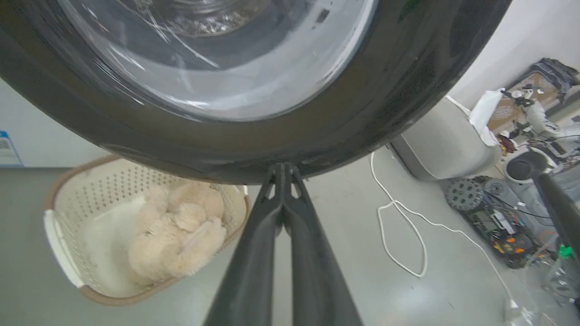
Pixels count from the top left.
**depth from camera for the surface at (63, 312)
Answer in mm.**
335

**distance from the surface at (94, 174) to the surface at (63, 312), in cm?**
23.2

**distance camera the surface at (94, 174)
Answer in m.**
0.372

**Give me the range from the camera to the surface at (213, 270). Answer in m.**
0.498

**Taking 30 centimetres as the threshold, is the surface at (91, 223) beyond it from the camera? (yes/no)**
yes

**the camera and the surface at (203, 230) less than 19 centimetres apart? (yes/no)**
no

